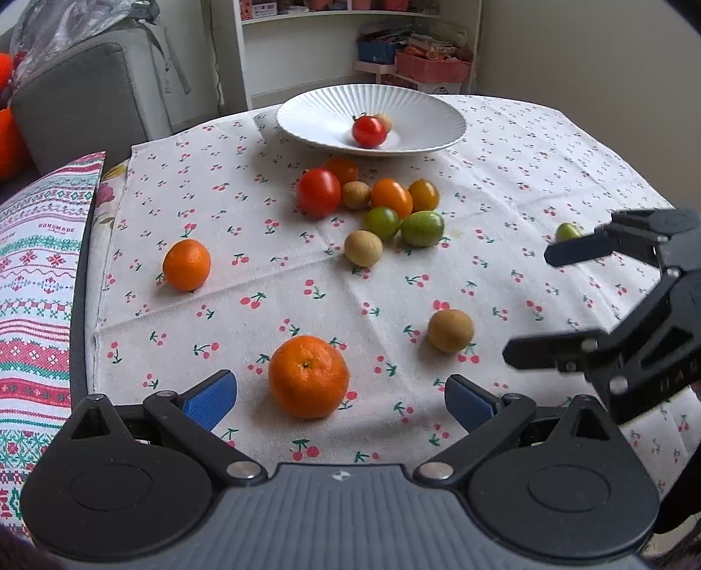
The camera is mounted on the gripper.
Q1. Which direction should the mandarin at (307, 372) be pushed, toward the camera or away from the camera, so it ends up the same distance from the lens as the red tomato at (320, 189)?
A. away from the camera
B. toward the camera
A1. A

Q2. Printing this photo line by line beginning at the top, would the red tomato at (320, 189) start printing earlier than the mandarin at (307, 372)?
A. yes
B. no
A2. A

